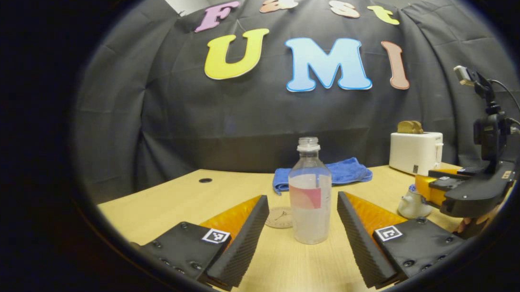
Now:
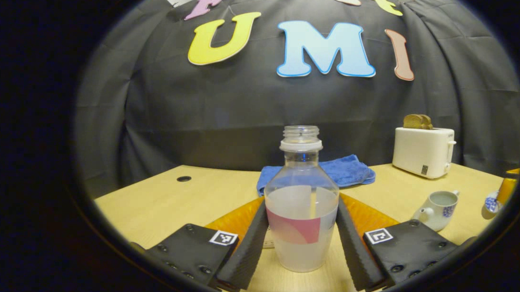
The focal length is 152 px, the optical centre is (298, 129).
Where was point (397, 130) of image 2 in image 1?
[392, 135]
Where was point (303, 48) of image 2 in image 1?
[308, 65]
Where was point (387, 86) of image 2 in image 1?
[384, 96]
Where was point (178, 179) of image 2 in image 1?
[197, 181]
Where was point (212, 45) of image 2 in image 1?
[227, 61]
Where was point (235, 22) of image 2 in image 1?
[246, 38]
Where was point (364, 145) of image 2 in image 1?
[363, 149]
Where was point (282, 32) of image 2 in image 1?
[289, 49]
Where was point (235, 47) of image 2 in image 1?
[249, 64]
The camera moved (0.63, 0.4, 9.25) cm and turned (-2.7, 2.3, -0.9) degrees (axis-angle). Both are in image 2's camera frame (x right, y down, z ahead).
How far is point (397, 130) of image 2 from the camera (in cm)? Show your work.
Match in image 1: (392, 135)
Lens distortion: too large to triangulate
Depth by eye ≈ 49.7 cm
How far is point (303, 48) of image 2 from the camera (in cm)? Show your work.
Match in image 1: (308, 65)
Lens distortion: too large to triangulate
Depth by eye ≈ 51.0 cm
